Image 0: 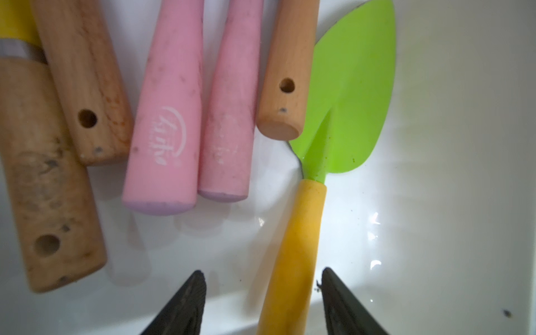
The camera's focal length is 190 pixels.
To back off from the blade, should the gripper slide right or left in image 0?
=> left
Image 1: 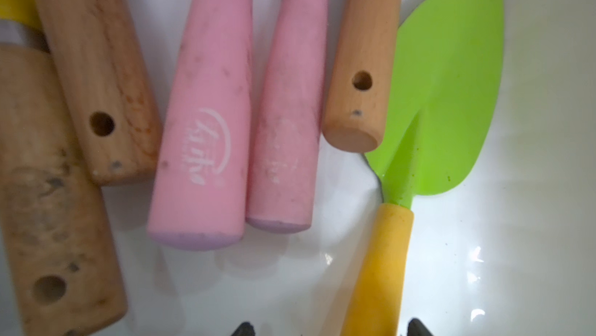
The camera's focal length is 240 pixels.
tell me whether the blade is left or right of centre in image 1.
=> right
